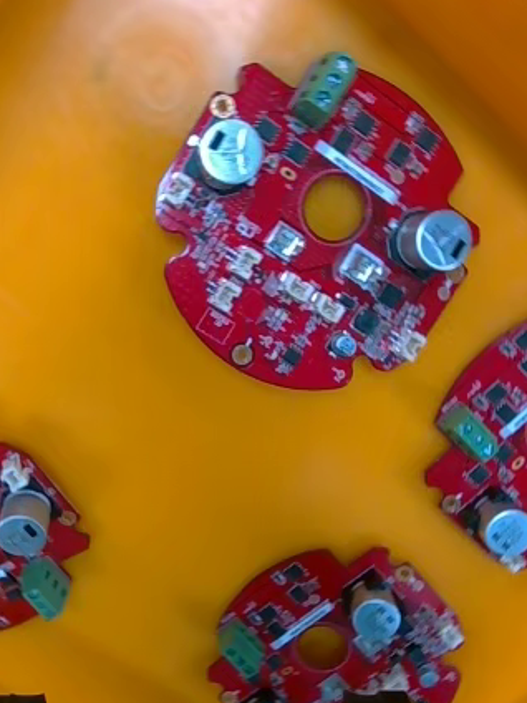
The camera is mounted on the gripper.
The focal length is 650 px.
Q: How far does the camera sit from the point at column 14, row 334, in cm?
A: It's 20.1cm away.
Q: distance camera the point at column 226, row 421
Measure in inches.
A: Roughly 8.5in from the viewpoint.
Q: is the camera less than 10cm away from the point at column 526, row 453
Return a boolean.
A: false
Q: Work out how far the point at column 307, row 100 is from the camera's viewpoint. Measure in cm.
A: The depth is 17.8cm.
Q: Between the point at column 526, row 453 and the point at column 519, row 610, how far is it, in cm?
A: Around 7.2cm, point to point.
